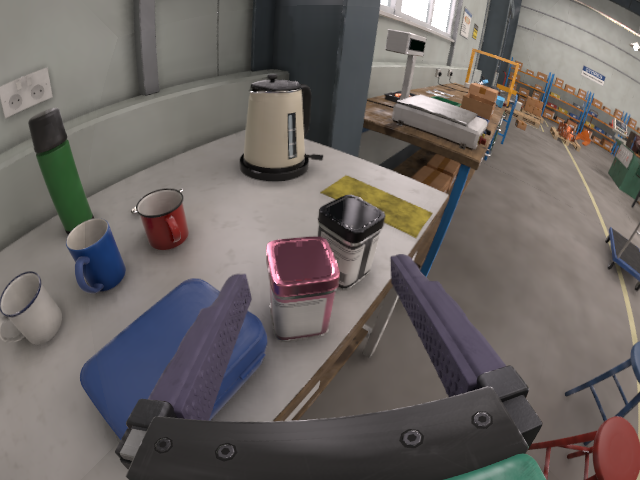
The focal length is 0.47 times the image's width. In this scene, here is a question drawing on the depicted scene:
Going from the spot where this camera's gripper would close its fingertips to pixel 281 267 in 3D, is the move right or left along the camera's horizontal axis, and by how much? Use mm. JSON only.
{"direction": "left", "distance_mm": 42}

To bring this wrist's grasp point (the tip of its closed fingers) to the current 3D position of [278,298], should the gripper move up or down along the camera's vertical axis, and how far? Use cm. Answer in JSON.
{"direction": "down", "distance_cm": 4.2}

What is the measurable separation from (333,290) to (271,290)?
0.243ft

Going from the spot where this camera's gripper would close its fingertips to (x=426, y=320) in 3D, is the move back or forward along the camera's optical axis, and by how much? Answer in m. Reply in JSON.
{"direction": "back", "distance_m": 0.061}

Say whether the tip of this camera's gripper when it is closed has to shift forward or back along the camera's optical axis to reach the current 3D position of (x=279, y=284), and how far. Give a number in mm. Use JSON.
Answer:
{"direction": "forward", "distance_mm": 139}

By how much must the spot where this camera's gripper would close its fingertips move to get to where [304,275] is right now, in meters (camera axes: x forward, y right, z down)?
(0.153, -0.016, 0.017)

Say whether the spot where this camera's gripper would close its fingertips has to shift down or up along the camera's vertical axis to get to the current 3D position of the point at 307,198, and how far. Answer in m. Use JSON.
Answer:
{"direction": "up", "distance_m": 0.113}

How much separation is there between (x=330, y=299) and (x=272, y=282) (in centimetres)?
7.4

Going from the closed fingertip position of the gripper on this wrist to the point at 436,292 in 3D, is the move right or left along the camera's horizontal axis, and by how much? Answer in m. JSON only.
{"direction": "right", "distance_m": 0.049}

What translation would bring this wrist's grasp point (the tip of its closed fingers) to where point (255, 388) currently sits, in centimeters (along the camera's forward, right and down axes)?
(15.8, -7.7, 15.7)

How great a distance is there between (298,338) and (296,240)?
13.1 cm

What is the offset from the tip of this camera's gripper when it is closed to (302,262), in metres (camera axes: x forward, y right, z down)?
(0.168, -0.019, 0.004)

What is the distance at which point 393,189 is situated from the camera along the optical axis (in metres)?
0.72

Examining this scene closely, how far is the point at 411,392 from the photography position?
3.645ft

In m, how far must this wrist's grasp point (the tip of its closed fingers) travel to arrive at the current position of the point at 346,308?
0.28

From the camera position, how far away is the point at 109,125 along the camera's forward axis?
0.59 metres

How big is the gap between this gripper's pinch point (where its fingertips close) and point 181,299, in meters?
0.23

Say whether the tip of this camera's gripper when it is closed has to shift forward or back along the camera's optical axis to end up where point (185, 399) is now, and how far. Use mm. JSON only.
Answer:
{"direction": "back", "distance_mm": 92}

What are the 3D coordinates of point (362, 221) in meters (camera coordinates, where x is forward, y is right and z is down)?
(0.405, 0.058, -0.025)

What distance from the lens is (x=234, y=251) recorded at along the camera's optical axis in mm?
504
